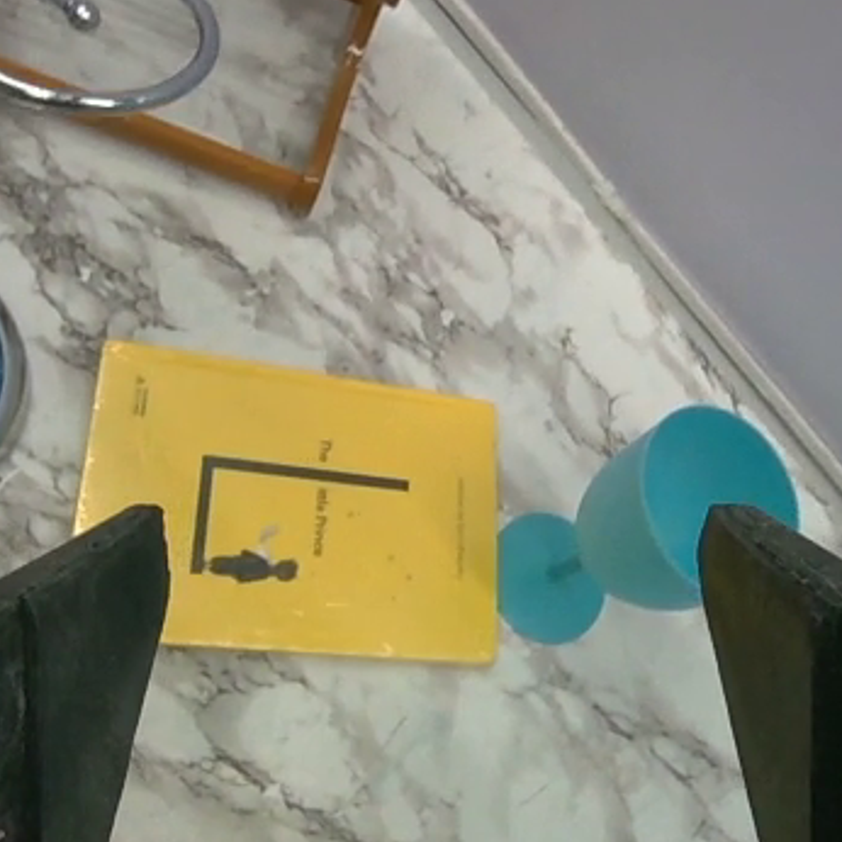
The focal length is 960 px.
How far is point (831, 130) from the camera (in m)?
0.56
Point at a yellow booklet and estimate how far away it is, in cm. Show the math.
Pixel: (332, 502)
Endpoints: (81, 482), (494, 550)
Apparent size = sqrt((494 - 81)^2 + (550 - 482)^2) = 419 px
Actual size ≈ 21.4 cm
Distance from the camera = focal length * actual size / apparent size = 960 * 21.4 / 419 = 49.0 cm
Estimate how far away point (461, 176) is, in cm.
62.9
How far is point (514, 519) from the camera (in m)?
0.55
